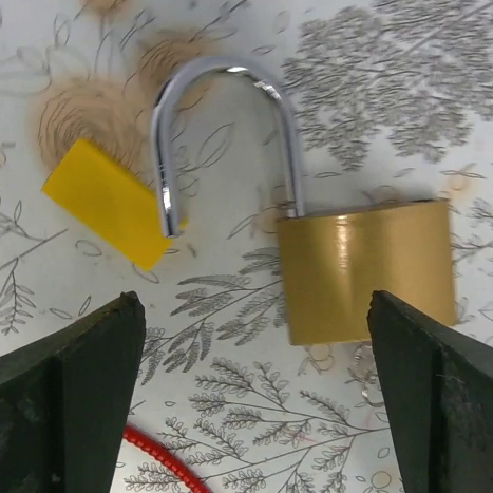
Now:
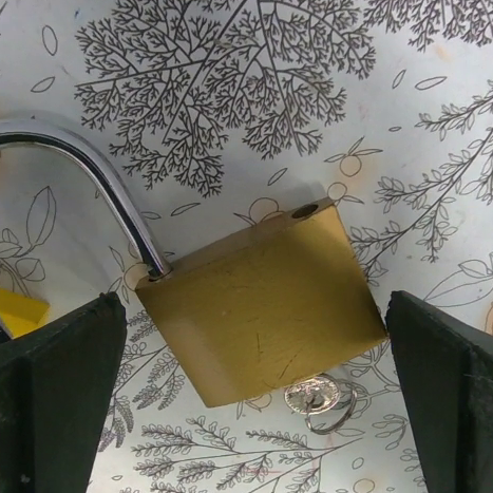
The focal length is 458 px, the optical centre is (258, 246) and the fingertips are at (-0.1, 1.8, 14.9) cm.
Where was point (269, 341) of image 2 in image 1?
[363, 297]
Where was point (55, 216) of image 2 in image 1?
[226, 148]
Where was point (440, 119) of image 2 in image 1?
out of view
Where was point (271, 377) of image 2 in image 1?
[359, 327]
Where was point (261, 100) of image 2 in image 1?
[411, 113]
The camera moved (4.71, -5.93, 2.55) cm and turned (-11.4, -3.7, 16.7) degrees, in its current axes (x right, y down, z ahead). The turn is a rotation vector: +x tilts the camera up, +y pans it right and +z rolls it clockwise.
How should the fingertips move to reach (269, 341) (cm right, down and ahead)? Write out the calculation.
Same point in image 1: (363, 297)
Lens distortion: small
Without the rotation = (363, 297) rotated by (11.4, 3.7, -16.7) degrees = (392, 169)
Disparity in y = 169 - 341 = -172 px
Pixels from centre = 169 - 246 = -77 px
Depth = (focal length · move down - pixels from centre · move ahead) / disparity = (458 · (-5.93) - (-77) · 2.55) / (-172) = (-2715.94 - (-196.35)) / (-172) = -2519.59 / (-172) = 14.6 cm
Right of the camera = (x - centre x) · depth / focal length = (269 - 258) · 14.6 / 458 = 0.4 cm
Down from the camera = (y - centre y) · depth / focal length = (341 - 246) · 14.6 / 458 = 3.0 cm
From the fingertips = (right, down, depth) - fingertips = (0.4, 3.0, 14.6) - (-0.1, 1.8, 14.9) = (0.5, 1.2, -0.3) cm
Would the fingertips close on that exact spot? yes
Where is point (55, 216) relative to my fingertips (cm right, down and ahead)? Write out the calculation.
Same point in image 1: (226, 148)
Lens distortion: small
Without the rotation = (226, 148) rotated by (11.4, 3.7, -16.7) degrees = (212, 59)
Disparity in x = 212 - 55 = 157 px
Pixels from centre = 212 - 258 = -46 px
Depth = (focal length · move right - pixels from centre · move ahead) / disparity = (458 · 4.71 - (-46) · 2.55) / 157 = (2157.18 - (-117.3)) / 157 = 2274.48 / 157 = 14.5 cm
Right of the camera = (x - centre x) · depth / focal length = (55 - 258) · 14.5 / 458 = -6.4 cm
Down from the camera = (y - centre y) · depth / focal length = (216 - 246) · 14.5 / 458 = -0.9 cm
From the fingertips = (right, down, depth) - fingertips = (-6.4, -0.9, 14.5) - (-0.1, 1.8, 14.9) = (-6.3, -2.7, -0.4) cm
Would the fingertips close on that exact spot? no
